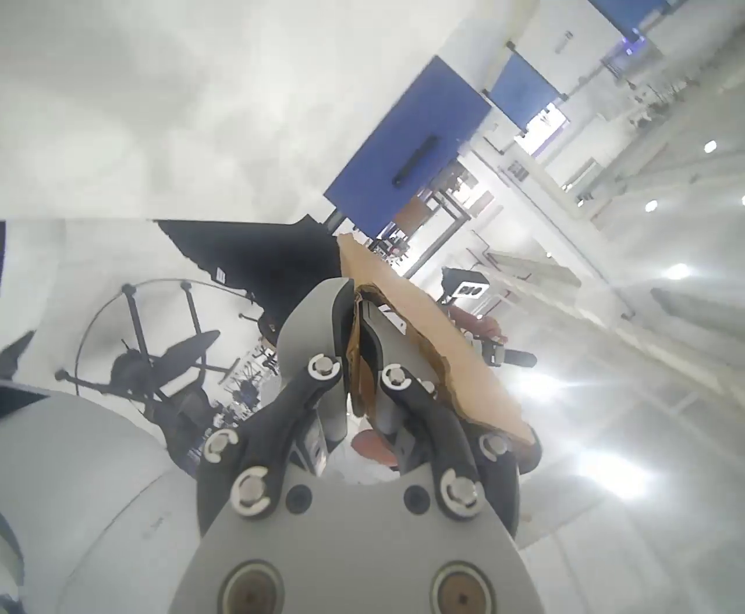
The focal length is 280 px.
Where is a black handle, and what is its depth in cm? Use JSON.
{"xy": [430, 141], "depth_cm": 61.3}
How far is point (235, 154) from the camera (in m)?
0.301
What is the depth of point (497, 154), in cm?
537.6
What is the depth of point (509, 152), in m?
5.307
